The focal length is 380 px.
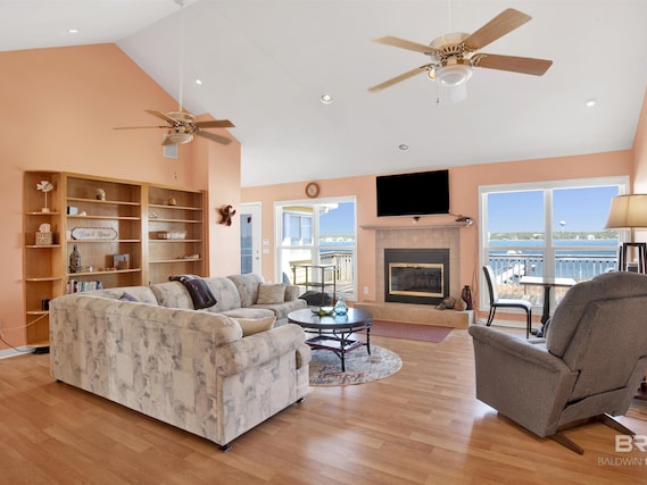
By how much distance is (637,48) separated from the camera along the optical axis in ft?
12.8

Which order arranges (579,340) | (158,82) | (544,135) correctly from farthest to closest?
(158,82) > (544,135) > (579,340)

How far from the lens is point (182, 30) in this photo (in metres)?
5.01

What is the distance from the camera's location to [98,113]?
5480 mm

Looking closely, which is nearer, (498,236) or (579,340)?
(579,340)

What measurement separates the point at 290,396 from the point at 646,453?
2346 millimetres

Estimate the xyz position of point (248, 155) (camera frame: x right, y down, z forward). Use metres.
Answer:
(-1.41, -1.65, 7.25)

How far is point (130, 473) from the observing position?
7.31 ft

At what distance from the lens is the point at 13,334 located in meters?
4.60

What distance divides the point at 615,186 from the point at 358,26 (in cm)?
417

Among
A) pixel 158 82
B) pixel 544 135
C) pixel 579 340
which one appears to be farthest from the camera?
pixel 158 82

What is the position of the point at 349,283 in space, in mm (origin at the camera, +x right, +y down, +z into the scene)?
(526, 817, 7667)

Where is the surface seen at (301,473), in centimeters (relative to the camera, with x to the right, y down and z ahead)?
(-12, 133, 221)

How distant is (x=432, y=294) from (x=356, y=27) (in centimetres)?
422

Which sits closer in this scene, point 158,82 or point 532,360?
point 532,360

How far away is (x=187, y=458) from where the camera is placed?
7.79 feet

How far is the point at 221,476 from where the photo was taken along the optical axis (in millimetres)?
2190

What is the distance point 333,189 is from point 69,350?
509 centimetres

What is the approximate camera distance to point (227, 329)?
2.41 meters

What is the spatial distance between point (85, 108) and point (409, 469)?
5835 millimetres

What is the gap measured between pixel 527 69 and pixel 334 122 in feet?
11.5

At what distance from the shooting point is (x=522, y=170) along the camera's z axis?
5.77 metres

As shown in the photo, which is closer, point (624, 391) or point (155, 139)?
point (624, 391)
